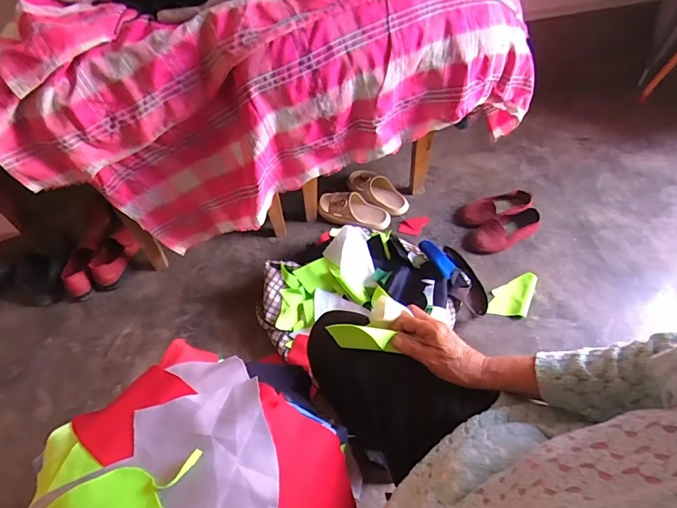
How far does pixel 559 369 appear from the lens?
1.445 ft

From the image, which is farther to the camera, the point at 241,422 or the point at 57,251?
the point at 57,251

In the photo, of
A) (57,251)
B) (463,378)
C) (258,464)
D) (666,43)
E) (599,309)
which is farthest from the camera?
(666,43)

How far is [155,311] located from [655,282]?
1309mm

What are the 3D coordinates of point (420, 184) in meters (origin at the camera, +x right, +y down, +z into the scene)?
(0.260, -0.222, 1.292)

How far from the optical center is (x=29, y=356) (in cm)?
105.3

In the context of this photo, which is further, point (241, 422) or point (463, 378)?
point (463, 378)

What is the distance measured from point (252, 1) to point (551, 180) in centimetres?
104.7

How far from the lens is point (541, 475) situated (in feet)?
0.916

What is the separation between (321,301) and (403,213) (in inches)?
16.26

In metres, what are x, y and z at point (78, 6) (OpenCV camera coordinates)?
(-0.494, -0.471, 0.774)

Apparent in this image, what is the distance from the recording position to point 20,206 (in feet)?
3.995

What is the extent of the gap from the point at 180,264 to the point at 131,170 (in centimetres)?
31.9

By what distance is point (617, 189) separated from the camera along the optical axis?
1250 mm

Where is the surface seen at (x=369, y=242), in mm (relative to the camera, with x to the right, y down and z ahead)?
(79, -30, 1048)

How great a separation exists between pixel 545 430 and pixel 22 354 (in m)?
1.217

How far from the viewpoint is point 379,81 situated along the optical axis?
78.4 cm

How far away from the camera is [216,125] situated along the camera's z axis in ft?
2.796

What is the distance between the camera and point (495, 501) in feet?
1.017

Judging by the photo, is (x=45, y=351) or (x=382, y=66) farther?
(x=45, y=351)

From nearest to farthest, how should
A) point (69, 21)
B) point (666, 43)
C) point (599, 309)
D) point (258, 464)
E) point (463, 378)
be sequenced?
point (258, 464)
point (463, 378)
point (69, 21)
point (599, 309)
point (666, 43)

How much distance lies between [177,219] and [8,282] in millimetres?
540

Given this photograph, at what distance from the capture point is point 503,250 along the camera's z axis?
3.706 ft
